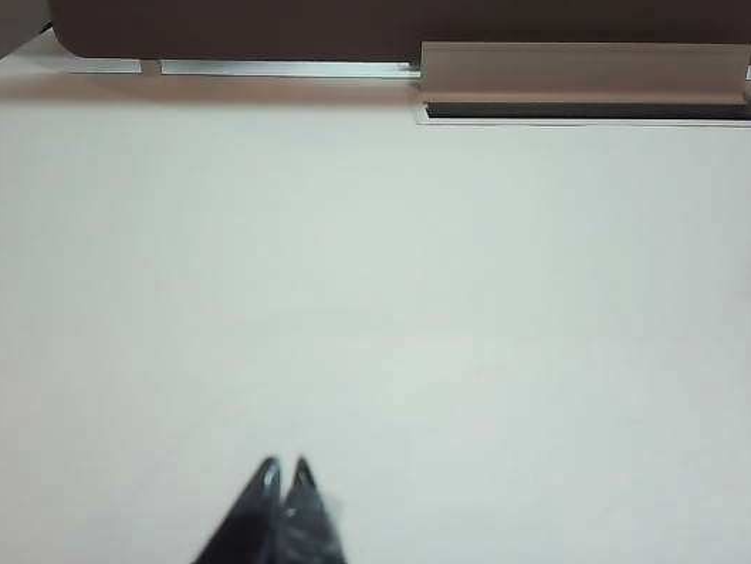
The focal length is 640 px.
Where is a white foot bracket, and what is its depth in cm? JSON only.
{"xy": [584, 74], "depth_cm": 73.8}
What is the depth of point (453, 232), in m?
0.465
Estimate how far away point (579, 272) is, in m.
0.421
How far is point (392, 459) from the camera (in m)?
0.288
